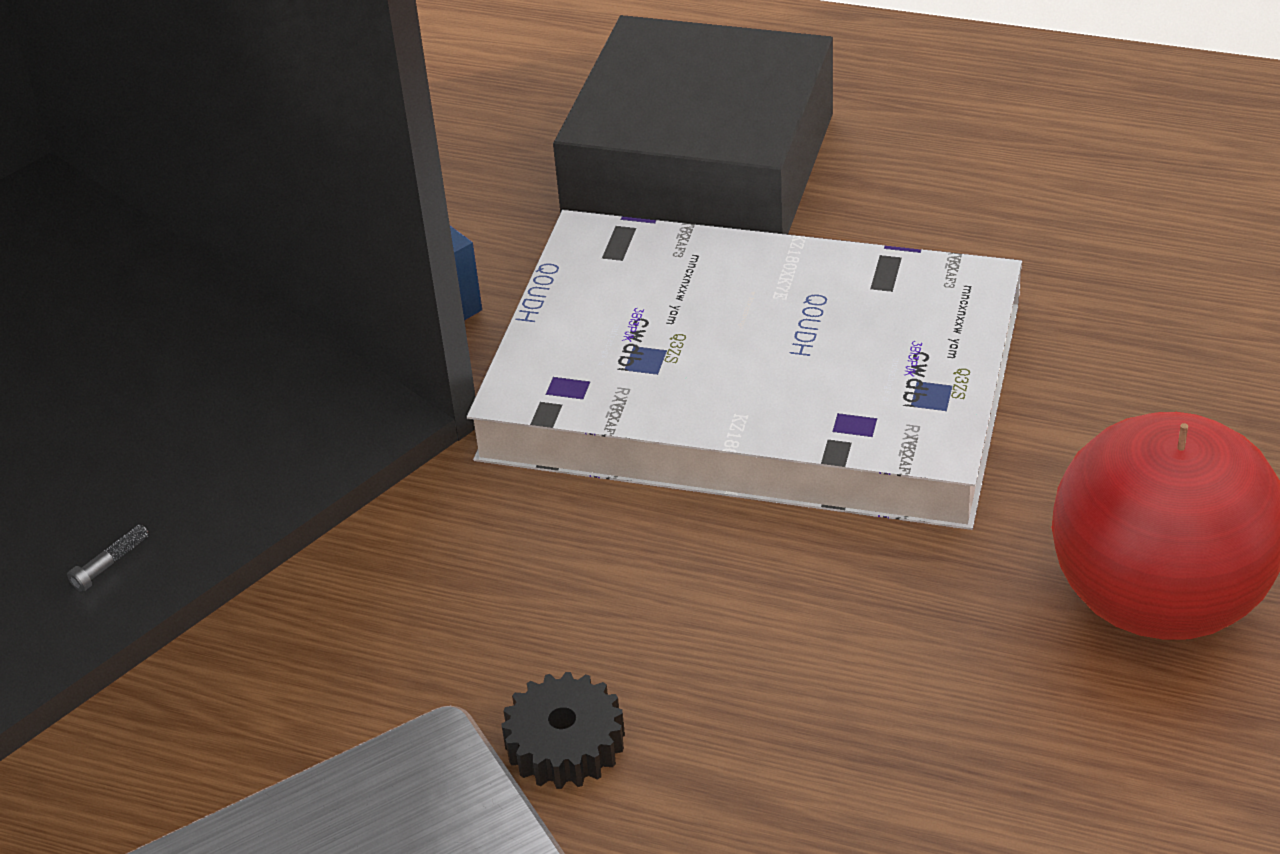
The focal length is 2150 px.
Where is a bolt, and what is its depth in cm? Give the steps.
Location: (106, 558)
Edges: (72, 584), (145, 529)
Size in pixels = sqrt((145 - 72)^2 + (584 - 529)^2) = 91 px
True size ≈ 3.5 cm
Depth = focal length * true size / size in pixels = 2150 * 3.5 / 91 = 82.7 cm
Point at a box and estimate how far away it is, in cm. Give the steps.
Location: (697, 125)
Edges: (569, 112), (824, 136)
Size in pixels = sqrt((824 - 569)^2 + (136 - 112)^2) = 256 px
True size ≈ 11.9 cm
Depth = focal length * true size / size in pixels = 2150 * 11.9 / 256 = 99.9 cm
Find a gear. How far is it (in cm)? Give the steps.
Location: (563, 730)
Edges: (503, 736), (623, 724)
Size in pixels = sqrt((623 - 503)^2 + (736 - 724)^2) = 121 px
True size ≈ 4.1 cm
Depth = focal length * true size / size in pixels = 2150 * 4.1 / 121 = 72.9 cm
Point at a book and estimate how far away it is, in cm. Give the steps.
Location: (755, 367)
Edges: (508, 327), (999, 395)
Size in pixels = sqrt((999 - 508)^2 + (395 - 327)^2) = 496 px
True size ≈ 19.9 cm
Depth = focal length * true size / size in pixels = 2150 * 19.9 / 496 = 86.3 cm
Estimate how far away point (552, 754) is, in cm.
72.6
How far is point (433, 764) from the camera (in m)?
0.726
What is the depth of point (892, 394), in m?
0.830
